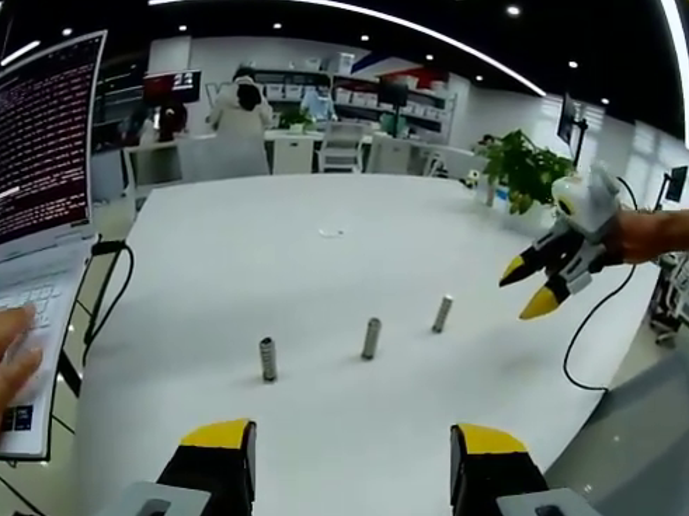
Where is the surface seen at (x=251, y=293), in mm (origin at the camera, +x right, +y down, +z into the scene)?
(-142, 52, 435)

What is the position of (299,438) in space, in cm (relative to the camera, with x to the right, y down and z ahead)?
(-4.4, 16.7, 23.8)

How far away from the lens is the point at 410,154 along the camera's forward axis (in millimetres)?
3211

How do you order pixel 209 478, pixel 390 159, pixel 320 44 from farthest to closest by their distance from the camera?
1. pixel 320 44
2. pixel 390 159
3. pixel 209 478

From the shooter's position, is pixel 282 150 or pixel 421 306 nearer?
pixel 421 306

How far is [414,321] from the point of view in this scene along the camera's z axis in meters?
0.41

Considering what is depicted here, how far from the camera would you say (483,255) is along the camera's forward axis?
0.66m

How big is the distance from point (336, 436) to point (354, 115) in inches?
236.20

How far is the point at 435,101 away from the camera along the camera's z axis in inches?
232.91

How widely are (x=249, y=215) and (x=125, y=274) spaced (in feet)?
1.17

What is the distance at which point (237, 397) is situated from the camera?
0.887 feet

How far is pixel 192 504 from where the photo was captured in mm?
45

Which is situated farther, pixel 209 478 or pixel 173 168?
pixel 173 168

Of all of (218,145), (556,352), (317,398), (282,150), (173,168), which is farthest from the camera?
(282,150)

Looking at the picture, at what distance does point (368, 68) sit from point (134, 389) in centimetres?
669.4

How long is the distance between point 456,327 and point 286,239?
14.99 inches

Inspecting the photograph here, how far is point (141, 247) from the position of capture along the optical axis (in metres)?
0.54

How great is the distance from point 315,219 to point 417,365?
482 millimetres

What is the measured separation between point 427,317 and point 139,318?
429 millimetres

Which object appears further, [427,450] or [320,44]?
[320,44]

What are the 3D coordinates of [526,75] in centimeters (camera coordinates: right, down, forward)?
(356.0, -385.8, 431.3)

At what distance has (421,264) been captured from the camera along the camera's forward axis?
0.58 meters

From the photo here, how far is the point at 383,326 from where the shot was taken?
39.8 centimetres
